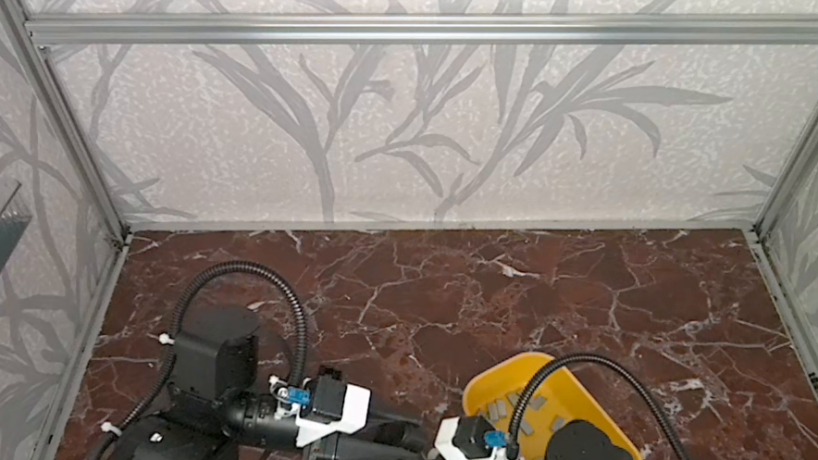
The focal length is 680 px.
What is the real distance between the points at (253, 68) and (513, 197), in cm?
50.2
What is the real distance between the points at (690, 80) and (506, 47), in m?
0.298
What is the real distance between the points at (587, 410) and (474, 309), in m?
0.266
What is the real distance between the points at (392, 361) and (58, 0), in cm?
69.9
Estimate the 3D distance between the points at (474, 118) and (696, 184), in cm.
43.6
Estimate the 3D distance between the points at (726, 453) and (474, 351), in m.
0.387
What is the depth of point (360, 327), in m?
1.104
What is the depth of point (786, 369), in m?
1.061
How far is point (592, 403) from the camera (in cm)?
93.9
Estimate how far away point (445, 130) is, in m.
1.125
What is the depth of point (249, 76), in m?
1.040
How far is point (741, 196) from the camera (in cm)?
123.8
